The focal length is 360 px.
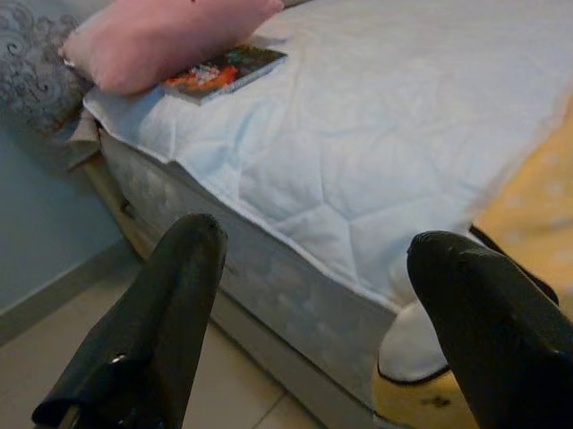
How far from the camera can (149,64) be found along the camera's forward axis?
627 millimetres

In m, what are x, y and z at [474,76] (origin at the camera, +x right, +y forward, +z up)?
(0.234, 0.449, 0.168)

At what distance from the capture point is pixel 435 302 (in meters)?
0.091

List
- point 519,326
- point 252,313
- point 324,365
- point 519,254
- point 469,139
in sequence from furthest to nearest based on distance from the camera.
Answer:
1. point 252,313
2. point 324,365
3. point 469,139
4. point 519,254
5. point 519,326

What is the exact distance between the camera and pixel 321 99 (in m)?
0.485

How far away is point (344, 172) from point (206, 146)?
0.204m

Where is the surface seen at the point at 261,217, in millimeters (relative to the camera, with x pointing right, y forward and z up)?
(-28, 409, -7)

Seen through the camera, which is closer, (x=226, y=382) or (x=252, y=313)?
(x=252, y=313)

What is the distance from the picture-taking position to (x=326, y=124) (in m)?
0.434

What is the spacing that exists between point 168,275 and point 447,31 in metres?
0.696

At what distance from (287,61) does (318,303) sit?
438 millimetres

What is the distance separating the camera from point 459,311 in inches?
3.12

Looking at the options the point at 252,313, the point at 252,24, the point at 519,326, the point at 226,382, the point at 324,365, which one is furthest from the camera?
the point at 226,382

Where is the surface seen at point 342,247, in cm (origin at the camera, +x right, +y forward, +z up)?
(5.1, 33.6, -3.3)

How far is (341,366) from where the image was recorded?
434 millimetres

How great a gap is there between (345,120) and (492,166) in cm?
17.6

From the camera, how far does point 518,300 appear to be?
6.5 cm

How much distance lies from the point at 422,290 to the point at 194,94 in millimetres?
572

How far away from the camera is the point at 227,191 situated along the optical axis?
0.448 metres

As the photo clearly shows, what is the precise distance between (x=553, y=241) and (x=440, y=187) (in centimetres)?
9.3

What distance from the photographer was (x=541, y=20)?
1.878ft

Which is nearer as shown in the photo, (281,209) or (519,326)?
(519,326)

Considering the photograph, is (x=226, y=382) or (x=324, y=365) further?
(x=226, y=382)
